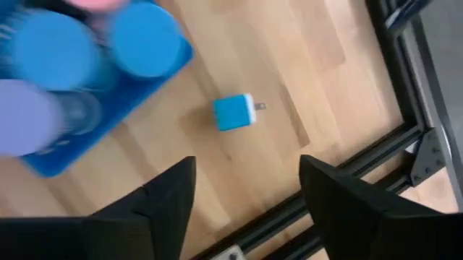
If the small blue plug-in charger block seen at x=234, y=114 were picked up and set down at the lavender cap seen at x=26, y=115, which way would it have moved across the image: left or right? Left
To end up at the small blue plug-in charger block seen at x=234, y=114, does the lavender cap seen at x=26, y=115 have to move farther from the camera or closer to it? Farther
